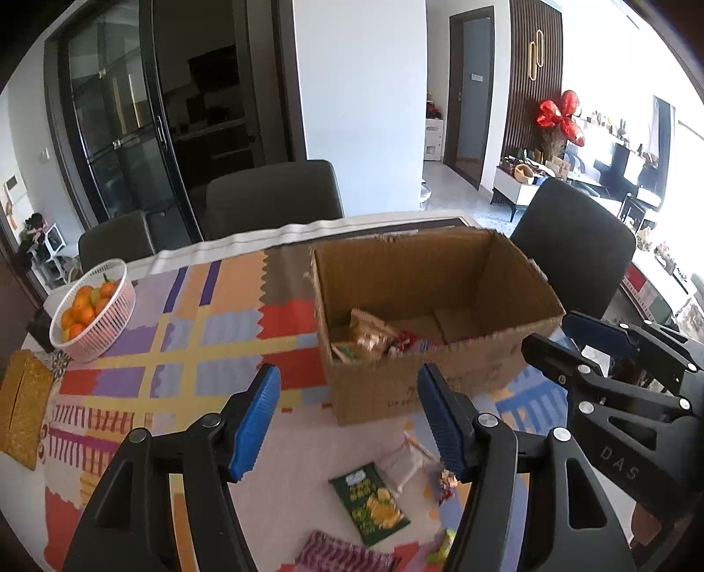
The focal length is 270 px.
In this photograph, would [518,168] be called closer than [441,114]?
Yes

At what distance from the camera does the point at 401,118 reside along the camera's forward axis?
43.13 inches

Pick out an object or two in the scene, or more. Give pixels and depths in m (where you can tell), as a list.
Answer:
- open cardboard box (496, 281): 0.319 m
- gold box (22, 414)
- green snack packet (370, 501): 0.219 m
- white packet (405, 462): 0.234 m
- striped packet (338, 551)

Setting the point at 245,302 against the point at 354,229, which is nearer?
the point at 245,302

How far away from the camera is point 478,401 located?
0.989 feet

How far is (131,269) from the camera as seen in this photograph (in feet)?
1.820

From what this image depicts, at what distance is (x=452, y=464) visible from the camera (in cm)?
6.8

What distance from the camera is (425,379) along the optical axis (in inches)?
4.12

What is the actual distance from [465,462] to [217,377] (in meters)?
0.363

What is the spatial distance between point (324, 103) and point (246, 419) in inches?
51.77

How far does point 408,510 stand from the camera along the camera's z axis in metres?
0.218

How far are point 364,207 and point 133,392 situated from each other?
4.504ft

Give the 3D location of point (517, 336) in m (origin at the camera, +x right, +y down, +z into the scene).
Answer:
(0.144, 0.032, 0.198)

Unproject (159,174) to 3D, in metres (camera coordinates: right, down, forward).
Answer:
(-1.099, -0.723, 1.162)

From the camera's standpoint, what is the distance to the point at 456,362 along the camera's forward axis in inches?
8.14

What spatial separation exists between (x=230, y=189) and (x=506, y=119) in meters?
2.394

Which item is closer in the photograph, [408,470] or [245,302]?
[408,470]

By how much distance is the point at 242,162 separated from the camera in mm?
2799
